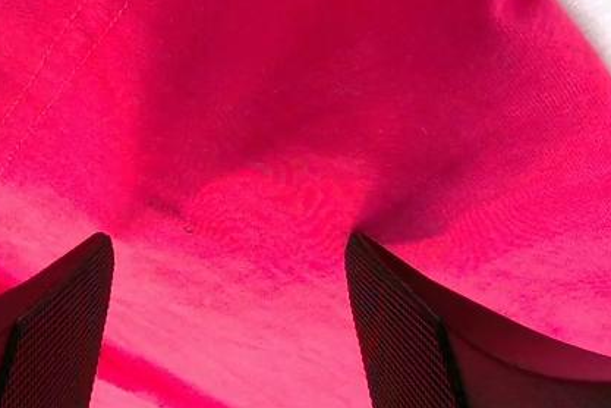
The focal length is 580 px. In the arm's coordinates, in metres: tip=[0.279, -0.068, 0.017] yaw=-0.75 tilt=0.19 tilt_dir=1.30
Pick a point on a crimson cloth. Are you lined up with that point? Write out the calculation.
Crimson cloth: pixel (227, 46)
Going straight down, the gripper lands at: (228, 238)
Offset right in the image ≈ 0.001 m
Offset up in the image ≈ 0.057 m
Image right, in the arm's axes = (cos(yaw), sin(yaw)) = (cos(-0.75), sin(-0.75)) = (0.732, -0.682)
Image up, in the arm's axes = (-sin(yaw), cos(yaw)) = (0.682, 0.732)
Move = offset right × image right + offset up × image up = 0.001 × (0.732, -0.682) + 0.057 × (0.682, 0.732) = (0.040, 0.041) m
New position = tip + move = (0.279, -0.068) + (0.040, 0.041) = (0.319, -0.027) m
Distance to move = √(0.040² + 0.041²) = 0.057 m
Lined up (within 0.02 m)? 0.057 ≥ 0.02, so no
